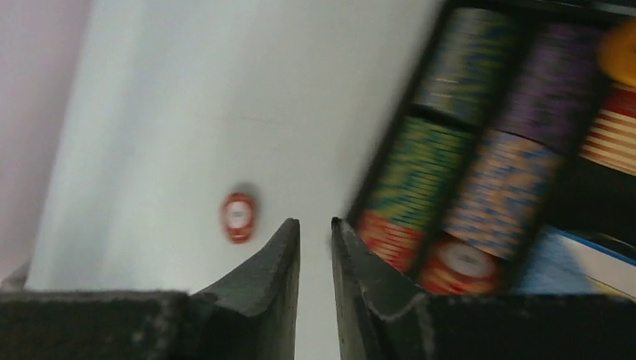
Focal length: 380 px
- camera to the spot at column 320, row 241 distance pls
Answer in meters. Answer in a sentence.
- The spot at column 320, row 241 sits 0.343 m from the camera.
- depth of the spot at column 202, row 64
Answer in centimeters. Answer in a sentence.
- From the lens, the spot at column 202, row 64 is about 44.1 cm away.
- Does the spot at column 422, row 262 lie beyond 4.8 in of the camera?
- yes
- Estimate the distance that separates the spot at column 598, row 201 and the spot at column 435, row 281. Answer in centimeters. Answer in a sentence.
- The direct distance between the spot at column 598, row 201 and the spot at column 435, row 281 works out to 9.9 cm.
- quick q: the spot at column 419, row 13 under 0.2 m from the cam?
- no
